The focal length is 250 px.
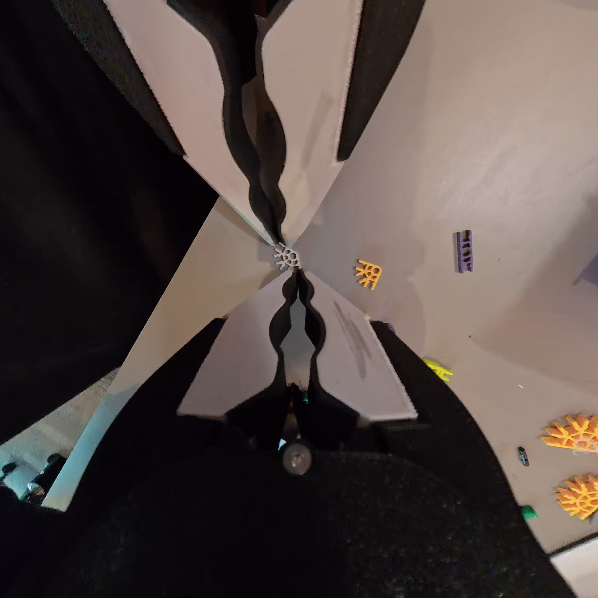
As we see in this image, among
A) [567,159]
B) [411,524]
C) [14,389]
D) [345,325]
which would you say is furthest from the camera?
[14,389]

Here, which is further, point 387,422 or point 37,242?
point 37,242

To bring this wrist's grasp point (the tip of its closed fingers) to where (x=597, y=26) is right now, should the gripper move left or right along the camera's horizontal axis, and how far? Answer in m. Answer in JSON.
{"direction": "right", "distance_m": 0.123}

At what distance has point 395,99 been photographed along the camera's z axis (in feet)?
0.401

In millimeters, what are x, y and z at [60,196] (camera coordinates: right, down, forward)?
(-119, -51, 125)

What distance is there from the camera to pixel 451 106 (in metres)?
0.120

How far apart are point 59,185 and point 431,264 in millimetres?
199

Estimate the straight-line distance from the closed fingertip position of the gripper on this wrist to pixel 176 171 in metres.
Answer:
0.103

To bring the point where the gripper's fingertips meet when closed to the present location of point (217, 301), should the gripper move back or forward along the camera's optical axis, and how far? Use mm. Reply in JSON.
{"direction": "forward", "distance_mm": 20}

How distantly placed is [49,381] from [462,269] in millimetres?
259

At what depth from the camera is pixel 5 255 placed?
116mm

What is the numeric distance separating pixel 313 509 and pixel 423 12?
184mm

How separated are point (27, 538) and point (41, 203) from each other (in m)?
0.242

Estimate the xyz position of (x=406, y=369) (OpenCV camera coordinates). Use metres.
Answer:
(0.033, 0.021, 0.076)

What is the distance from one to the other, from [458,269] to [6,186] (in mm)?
224

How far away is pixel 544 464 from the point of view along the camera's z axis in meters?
0.176

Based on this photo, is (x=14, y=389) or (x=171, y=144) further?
(x=14, y=389)

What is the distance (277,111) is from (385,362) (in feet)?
0.280

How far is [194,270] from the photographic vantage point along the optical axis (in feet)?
0.549

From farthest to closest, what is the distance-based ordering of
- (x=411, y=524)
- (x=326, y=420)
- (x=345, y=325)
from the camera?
(x=345, y=325) > (x=326, y=420) > (x=411, y=524)

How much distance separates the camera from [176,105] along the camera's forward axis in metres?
0.080

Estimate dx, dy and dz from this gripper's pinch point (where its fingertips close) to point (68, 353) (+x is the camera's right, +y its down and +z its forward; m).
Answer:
(-0.148, 0.050, 0.008)

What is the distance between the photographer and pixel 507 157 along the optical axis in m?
0.123

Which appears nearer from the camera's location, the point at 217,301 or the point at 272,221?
the point at 272,221

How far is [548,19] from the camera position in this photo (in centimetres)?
10.6

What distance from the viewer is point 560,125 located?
0.116 m

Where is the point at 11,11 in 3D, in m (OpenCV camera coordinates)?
(-0.117, -0.117, 0.102)
